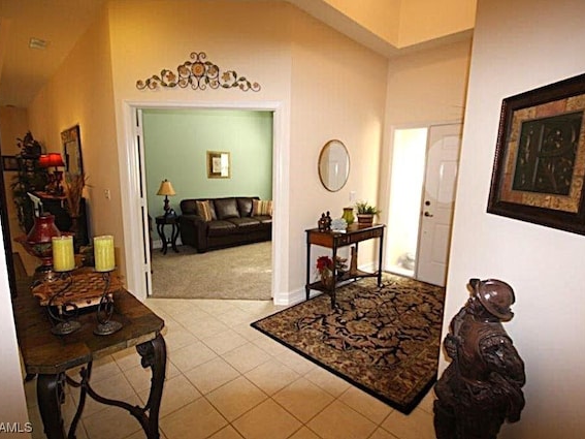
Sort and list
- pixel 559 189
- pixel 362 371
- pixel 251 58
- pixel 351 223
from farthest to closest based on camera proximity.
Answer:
1. pixel 351 223
2. pixel 251 58
3. pixel 362 371
4. pixel 559 189

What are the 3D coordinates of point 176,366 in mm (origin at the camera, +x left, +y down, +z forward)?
(857, 1087, 2324)

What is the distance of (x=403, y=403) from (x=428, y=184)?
2843mm

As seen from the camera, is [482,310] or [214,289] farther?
[214,289]

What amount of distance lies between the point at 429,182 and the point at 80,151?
4645mm

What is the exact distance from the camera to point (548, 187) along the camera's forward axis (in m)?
1.14

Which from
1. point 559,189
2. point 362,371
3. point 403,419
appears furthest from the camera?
point 362,371

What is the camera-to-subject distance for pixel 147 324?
141 centimetres

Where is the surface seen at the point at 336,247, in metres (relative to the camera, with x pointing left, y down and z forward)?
(-0.47, 0.29, 3.29)

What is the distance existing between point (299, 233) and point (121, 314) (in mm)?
2208

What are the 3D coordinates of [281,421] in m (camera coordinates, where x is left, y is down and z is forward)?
(0.07, 1.19, 1.84)

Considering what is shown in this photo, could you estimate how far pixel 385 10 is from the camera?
3593mm

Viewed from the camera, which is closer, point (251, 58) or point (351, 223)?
point (251, 58)

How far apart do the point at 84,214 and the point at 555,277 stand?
16.4 feet

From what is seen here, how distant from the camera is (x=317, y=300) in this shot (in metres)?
3.55

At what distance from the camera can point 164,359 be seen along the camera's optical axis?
4.82 feet

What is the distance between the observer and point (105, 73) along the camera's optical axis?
10.5 ft

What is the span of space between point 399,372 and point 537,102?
1.88 meters

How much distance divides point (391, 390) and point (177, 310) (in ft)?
7.11

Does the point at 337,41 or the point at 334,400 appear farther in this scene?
the point at 337,41

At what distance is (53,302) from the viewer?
4.33 feet

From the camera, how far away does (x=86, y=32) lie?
363cm

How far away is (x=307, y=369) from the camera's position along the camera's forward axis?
231 cm
